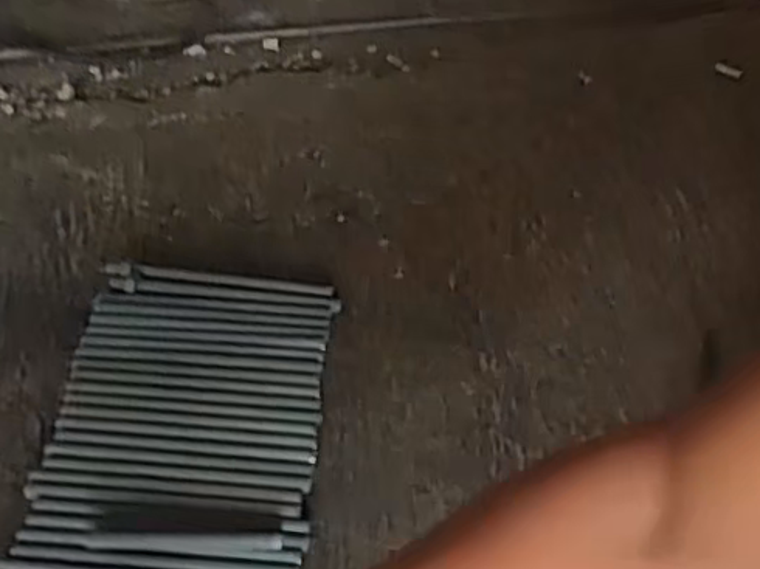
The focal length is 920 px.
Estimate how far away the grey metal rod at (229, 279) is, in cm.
79.6
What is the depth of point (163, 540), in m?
0.63
